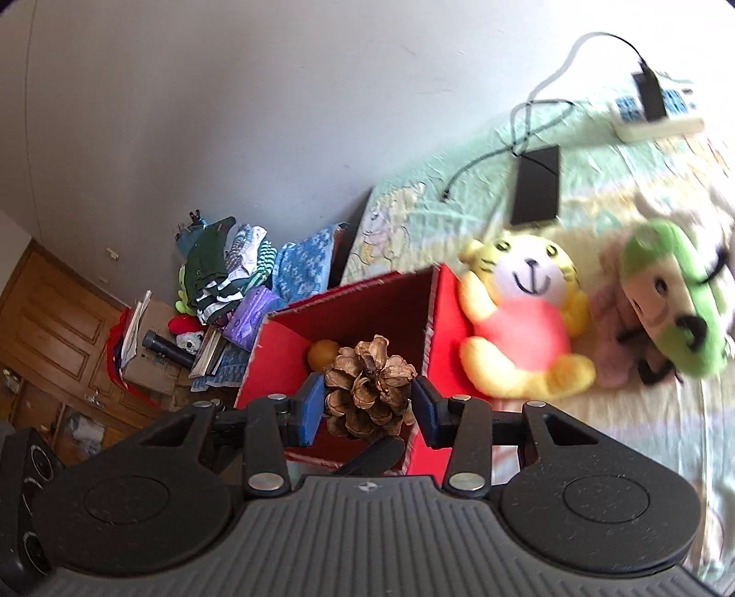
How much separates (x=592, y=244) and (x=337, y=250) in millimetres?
615

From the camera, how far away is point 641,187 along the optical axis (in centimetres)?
31.0

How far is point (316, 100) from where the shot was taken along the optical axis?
2.014ft

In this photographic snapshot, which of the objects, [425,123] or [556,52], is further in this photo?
[425,123]

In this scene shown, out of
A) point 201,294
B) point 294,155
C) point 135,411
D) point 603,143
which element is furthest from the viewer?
point 135,411

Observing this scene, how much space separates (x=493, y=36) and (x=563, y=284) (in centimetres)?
44.6

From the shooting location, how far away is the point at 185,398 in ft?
3.947

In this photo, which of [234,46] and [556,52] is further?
[234,46]

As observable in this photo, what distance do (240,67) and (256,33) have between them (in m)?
0.091

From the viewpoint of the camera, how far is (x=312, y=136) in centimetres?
69.7

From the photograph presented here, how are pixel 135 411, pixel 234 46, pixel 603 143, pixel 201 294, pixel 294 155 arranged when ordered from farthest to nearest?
pixel 135 411 → pixel 201 294 → pixel 294 155 → pixel 234 46 → pixel 603 143

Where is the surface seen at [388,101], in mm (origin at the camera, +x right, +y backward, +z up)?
(38, -587, 383)

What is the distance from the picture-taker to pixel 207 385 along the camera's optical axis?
2.799 feet

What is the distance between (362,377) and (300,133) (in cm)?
69.7

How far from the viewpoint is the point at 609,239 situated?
0.318 meters

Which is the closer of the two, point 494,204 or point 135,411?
point 494,204

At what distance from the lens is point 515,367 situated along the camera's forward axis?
0.266 meters

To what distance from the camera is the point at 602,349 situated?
0.243m

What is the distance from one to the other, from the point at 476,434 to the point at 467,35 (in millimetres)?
610

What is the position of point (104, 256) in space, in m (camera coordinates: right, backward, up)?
(-1.493, -1.495, 0.235)

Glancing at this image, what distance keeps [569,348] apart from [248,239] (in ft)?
2.654

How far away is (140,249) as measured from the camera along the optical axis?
1316mm

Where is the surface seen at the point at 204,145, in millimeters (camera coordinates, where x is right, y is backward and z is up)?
(-432, -759, 402)
